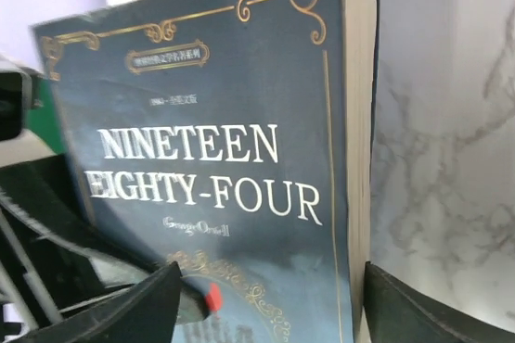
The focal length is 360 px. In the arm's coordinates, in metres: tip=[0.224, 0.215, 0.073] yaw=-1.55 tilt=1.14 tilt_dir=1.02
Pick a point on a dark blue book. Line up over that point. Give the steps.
Dark blue book: at (215, 117)
Where the gripper would land: (270, 273)
Error right in the image: about -0.011 m
Error up in the image: about 0.061 m
Image right, in the arm's axes = (cos(yaw), sin(yaw)) = (cos(-1.55), sin(-1.55)) = (0.021, -1.000)
Image up, in the arm's axes = (-sin(yaw), cos(yaw)) = (1.000, 0.021)
Move = error right * image right + error up * image up = -0.011 * (0.021, -1.000) + 0.061 * (1.000, 0.021) = (0.061, 0.012) m
Goal = tip + move = (0.224, 0.215) + (0.061, 0.012) = (0.285, 0.227) m
Distance to move = sqrt(0.061^2 + 0.012^2) = 0.062 m
Lined up to begin with (within 0.02 m)? 0.062 >= 0.02, so no
